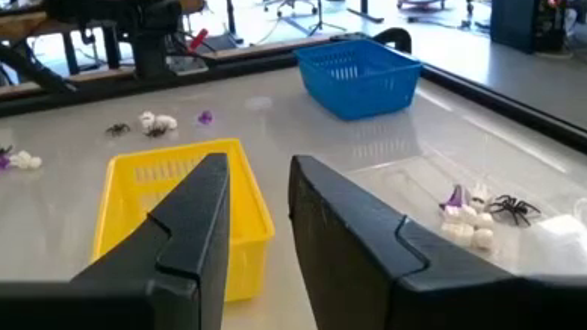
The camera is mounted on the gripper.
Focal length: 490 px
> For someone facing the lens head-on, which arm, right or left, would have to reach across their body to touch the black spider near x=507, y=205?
right
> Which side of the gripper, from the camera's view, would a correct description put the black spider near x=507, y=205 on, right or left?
right
